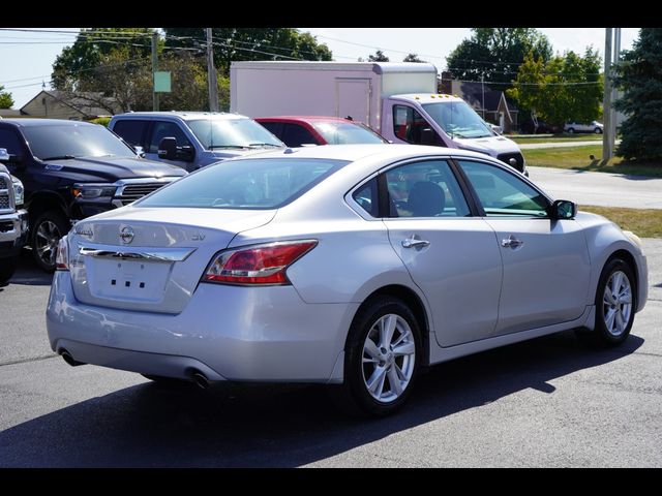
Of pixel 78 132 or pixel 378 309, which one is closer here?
pixel 378 309

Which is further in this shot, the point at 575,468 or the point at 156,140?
the point at 156,140

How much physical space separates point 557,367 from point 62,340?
138 inches

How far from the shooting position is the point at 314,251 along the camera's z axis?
5.74 meters

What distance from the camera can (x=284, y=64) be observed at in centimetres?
2561

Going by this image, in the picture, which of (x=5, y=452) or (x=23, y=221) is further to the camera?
(x=23, y=221)

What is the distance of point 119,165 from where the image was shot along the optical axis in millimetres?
13117

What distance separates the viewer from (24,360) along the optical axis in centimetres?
774

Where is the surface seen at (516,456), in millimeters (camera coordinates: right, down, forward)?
(949, 1065, 5355)

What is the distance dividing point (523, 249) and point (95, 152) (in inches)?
325

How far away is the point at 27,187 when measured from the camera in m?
13.0

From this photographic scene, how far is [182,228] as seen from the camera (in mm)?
5723

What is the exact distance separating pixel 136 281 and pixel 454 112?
1874 cm

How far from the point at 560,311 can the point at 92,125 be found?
900cm

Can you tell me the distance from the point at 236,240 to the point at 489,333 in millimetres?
2083

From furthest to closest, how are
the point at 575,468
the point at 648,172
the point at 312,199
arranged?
the point at 648,172
the point at 312,199
the point at 575,468

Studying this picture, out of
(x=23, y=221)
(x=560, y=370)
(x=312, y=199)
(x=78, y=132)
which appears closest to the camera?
(x=312, y=199)

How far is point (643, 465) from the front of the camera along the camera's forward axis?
17.0 ft

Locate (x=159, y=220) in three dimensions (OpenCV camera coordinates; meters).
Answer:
(-0.96, -0.15, 5.86)

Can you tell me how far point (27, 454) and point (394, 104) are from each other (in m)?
19.0

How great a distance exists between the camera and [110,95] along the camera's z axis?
75812 millimetres

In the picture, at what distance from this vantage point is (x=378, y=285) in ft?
19.6

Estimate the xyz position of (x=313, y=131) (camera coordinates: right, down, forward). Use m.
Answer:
(-0.31, -2.12, 19.09)
